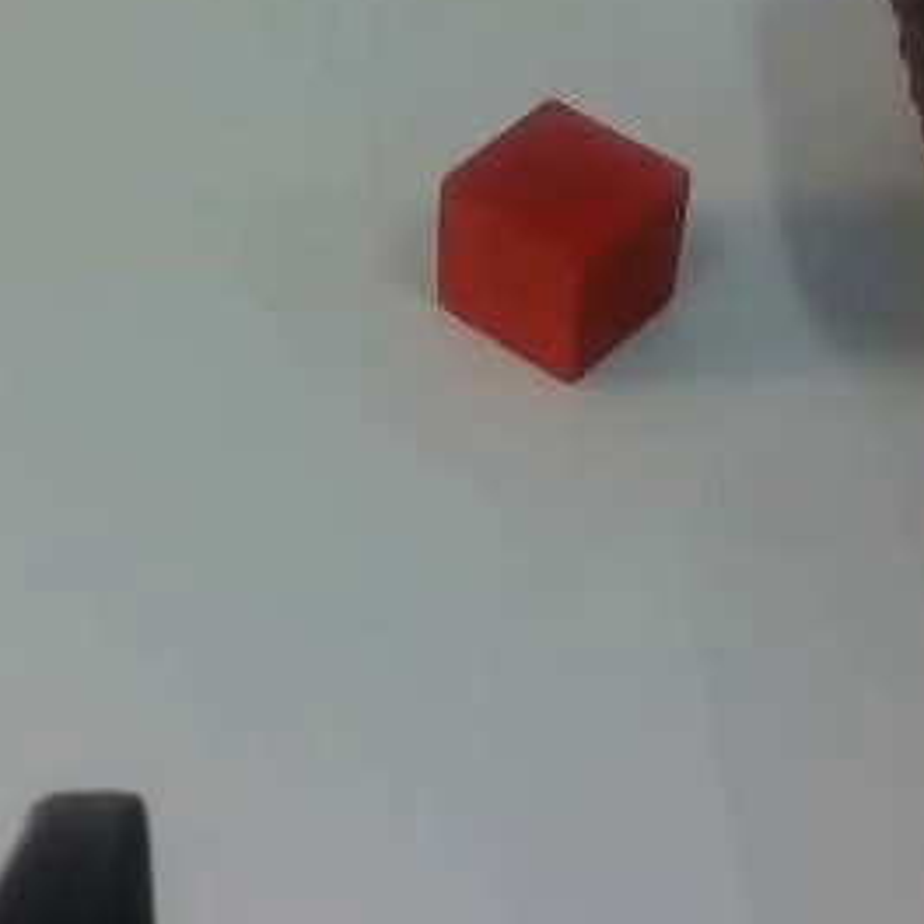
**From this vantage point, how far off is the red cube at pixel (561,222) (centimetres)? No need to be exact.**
Roughly 57 centimetres.

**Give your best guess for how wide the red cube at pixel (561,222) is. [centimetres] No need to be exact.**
About 7 centimetres across.

